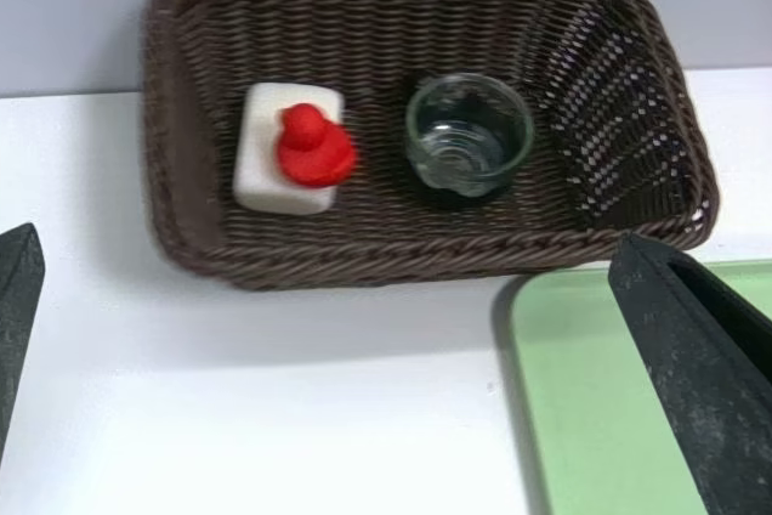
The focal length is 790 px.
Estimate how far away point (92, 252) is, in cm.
50.4
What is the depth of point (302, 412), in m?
0.453
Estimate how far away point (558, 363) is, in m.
0.465
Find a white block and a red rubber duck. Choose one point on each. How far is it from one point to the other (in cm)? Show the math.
White block: at (270, 194), depth ≈ 47.2 cm
Red rubber duck: at (318, 158), depth ≈ 45.3 cm
Difference in the image plane ≈ 3.4 cm
Depth difference = 47.2 - 45.3 = 1.9 cm
Straight-line distance = sqrt(difference in the image plane^2 + depth difference^2) = sqrt(3.4^2 + 1.9^2) = 3.9 cm
